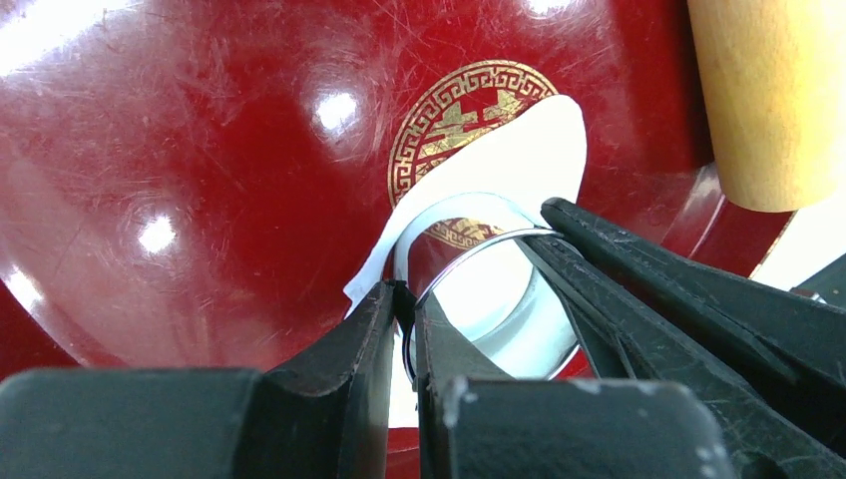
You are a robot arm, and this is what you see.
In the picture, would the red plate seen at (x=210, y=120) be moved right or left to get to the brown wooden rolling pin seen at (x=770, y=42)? Right.
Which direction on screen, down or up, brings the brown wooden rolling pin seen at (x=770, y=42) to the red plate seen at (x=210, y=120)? Down.
